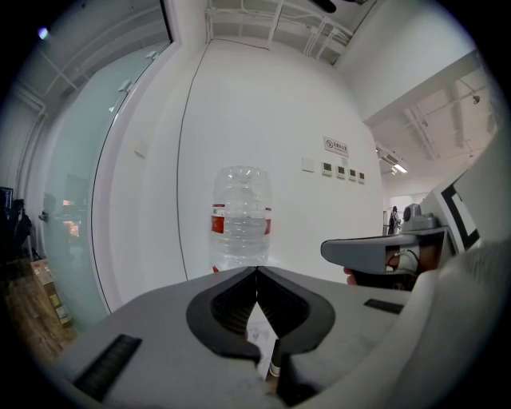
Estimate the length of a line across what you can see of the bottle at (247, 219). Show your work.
Real size ≈ 22.0 cm
Endpoints: (211, 218), (270, 220)
Size in pixels = sqrt((270 - 211)^2 + (220 - 218)^2) = 59 px
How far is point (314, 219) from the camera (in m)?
0.73
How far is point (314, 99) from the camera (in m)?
0.82
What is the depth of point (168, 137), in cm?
57.6
